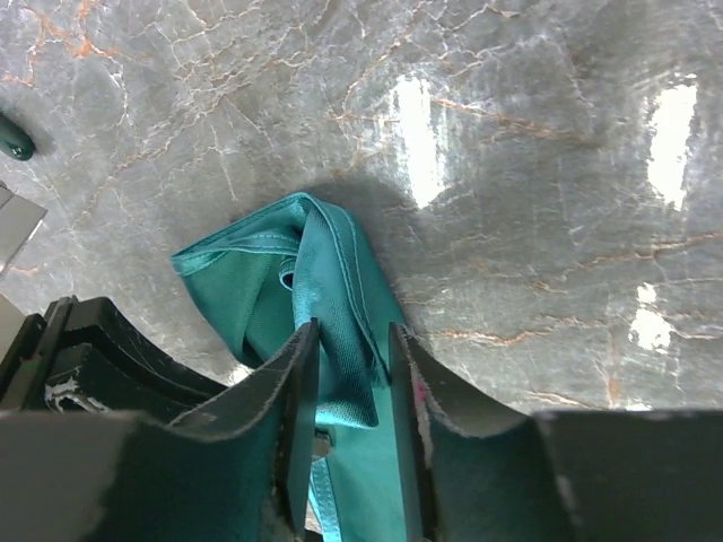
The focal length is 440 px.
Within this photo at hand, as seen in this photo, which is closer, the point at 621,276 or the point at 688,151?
the point at 688,151

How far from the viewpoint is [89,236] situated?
25.4 centimetres

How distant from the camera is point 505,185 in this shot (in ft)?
0.470

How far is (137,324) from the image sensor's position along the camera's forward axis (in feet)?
0.892

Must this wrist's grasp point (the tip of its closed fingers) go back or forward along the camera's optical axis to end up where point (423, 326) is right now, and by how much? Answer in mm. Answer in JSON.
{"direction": "forward", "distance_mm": 32}

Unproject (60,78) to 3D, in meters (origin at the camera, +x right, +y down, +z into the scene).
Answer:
(-0.143, -0.093, 0.209)

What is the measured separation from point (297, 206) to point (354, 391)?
7.3 centimetres

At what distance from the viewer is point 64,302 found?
175 mm

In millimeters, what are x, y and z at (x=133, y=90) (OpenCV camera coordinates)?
(-99, -80, 193)

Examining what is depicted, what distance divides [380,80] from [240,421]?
0.118 metres

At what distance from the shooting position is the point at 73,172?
23.4cm

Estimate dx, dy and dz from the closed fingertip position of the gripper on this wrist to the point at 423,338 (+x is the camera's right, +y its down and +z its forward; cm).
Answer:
(2.8, 0.7, 3.5)

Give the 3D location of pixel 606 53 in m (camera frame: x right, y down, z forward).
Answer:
(0.066, -0.059, 0.117)

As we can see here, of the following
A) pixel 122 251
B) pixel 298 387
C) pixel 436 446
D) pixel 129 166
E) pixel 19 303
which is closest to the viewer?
pixel 436 446

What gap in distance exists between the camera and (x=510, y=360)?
0.170m

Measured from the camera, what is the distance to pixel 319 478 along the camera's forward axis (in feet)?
0.739

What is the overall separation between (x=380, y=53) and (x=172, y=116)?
0.327 feet

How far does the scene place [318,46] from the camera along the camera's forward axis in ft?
0.491

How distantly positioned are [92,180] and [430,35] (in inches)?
7.53

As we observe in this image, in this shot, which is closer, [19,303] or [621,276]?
[621,276]

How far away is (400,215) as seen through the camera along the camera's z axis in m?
0.164

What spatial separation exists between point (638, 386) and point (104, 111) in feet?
0.826

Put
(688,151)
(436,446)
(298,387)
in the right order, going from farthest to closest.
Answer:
(688,151) > (298,387) > (436,446)

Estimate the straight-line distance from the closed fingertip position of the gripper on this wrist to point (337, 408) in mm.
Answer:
28

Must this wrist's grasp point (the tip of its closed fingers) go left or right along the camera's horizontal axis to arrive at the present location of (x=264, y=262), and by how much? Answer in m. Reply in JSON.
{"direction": "left", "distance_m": 0.038}

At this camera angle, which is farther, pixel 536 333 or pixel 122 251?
pixel 122 251

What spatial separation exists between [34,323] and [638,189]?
208 mm
